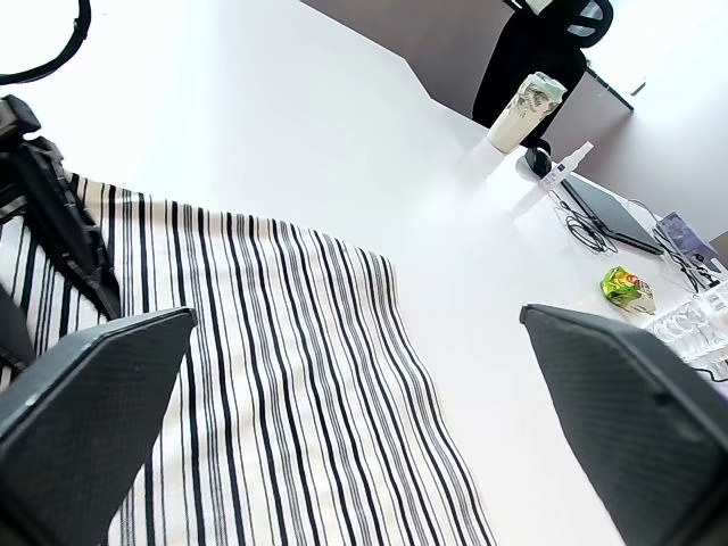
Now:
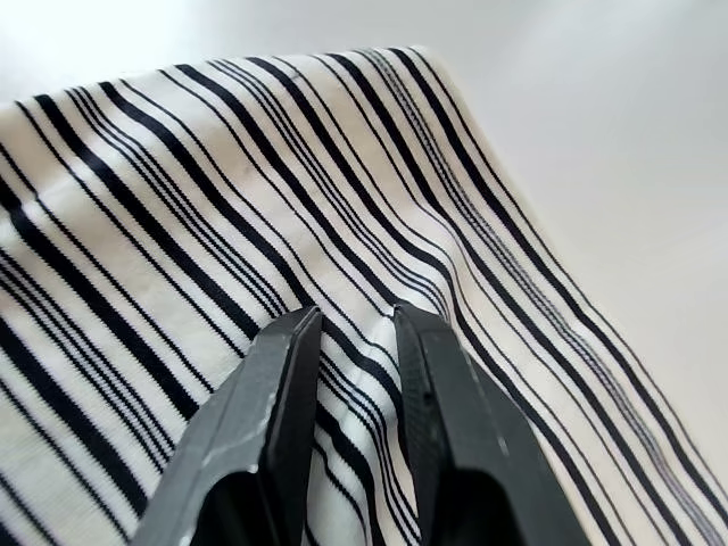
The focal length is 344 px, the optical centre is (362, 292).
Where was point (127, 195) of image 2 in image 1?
moved
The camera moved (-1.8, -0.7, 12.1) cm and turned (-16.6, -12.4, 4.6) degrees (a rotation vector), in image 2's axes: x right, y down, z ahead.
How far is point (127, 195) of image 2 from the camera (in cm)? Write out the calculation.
Match in image 1: it moved, so can't triangulate
Depth by eye ~ 8.9 cm
